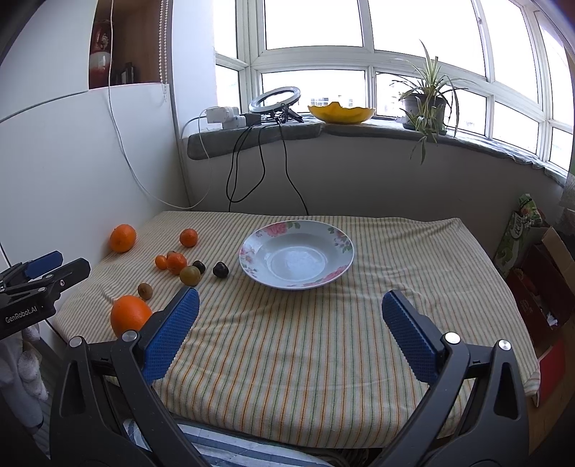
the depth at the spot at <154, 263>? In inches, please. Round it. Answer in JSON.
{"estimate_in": 15}
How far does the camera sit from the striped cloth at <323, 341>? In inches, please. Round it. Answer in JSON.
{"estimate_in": 9}
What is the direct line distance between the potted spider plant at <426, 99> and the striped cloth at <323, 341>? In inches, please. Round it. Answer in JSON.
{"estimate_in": 22}
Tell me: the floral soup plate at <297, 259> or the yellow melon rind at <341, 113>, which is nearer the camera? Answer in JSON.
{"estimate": "floral soup plate"}
